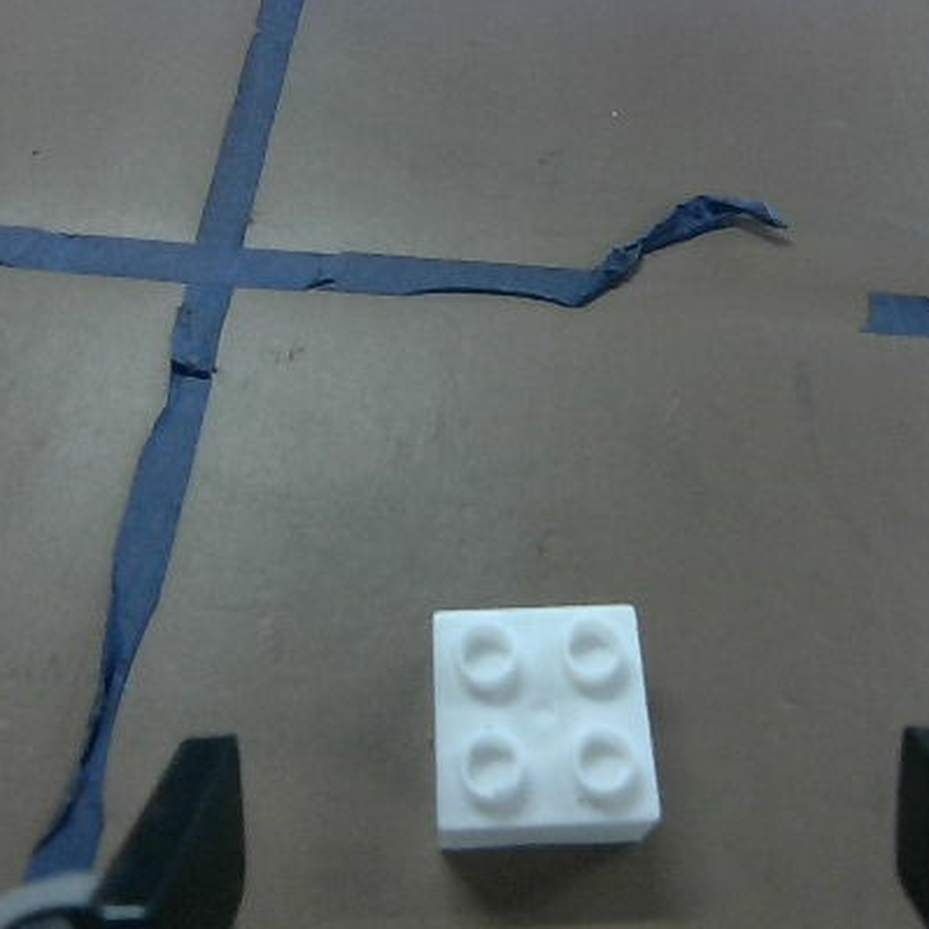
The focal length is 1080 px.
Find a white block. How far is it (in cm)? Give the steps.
Location: (543, 755)
Edge pixels: (540, 608), (548, 843)
Apparent size = sqrt((548 - 540)^2 + (843 - 608)^2) = 235 px
Real size ≈ 3.3 cm
Depth = focal length * real size / apparent size = 1080 * 3.3 / 235 = 15.2 cm
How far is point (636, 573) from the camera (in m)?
0.189
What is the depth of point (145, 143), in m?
0.239
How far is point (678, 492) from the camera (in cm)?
19.7
